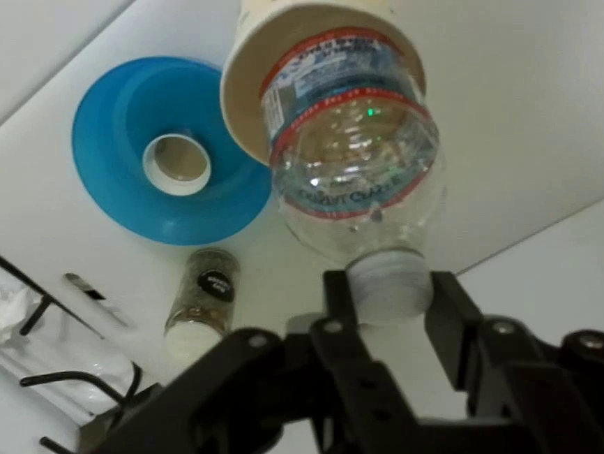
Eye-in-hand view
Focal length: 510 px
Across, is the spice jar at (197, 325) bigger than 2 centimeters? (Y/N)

Y.

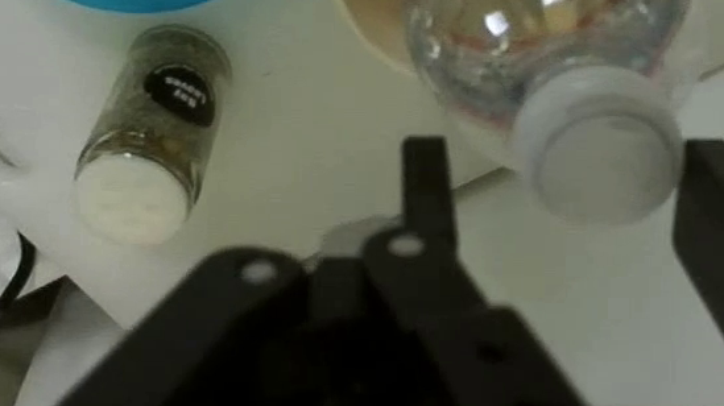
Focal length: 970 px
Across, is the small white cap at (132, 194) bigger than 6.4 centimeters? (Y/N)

N.

